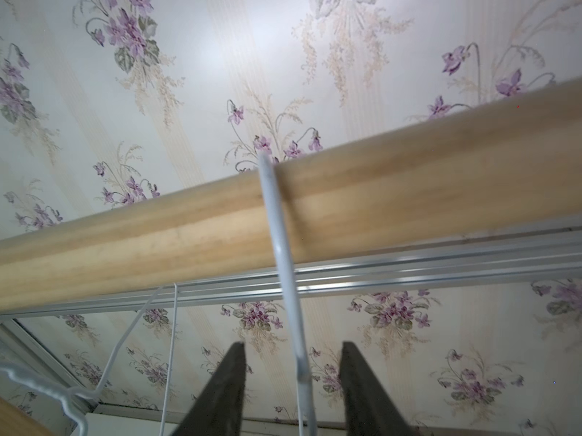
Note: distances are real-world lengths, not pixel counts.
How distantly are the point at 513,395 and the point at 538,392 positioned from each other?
0.105 feet

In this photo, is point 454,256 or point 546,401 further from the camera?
point 546,401

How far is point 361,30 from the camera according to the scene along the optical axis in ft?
0.719

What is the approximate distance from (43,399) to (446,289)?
989mm

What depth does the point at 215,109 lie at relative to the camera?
28.3cm

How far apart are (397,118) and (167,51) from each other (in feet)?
0.833

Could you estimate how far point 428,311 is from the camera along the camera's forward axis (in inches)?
13.67

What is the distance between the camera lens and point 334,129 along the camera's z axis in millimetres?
264

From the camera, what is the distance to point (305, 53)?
0.779 ft

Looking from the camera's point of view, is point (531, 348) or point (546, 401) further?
point (546, 401)

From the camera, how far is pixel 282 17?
0.229 meters

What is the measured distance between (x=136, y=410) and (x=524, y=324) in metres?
0.882

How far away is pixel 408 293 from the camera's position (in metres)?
0.342

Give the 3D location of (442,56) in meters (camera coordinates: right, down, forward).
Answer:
(0.134, -0.133, 0.215)

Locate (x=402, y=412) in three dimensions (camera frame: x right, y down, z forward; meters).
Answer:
(0.211, 0.344, 0.465)

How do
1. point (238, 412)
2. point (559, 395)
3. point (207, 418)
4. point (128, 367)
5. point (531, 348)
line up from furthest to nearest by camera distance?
point (128, 367), point (559, 395), point (531, 348), point (238, 412), point (207, 418)

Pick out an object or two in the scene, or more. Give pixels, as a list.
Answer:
- bare wire hanger (283, 257)
- wooden rod (429, 180)

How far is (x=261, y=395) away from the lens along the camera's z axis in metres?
0.533
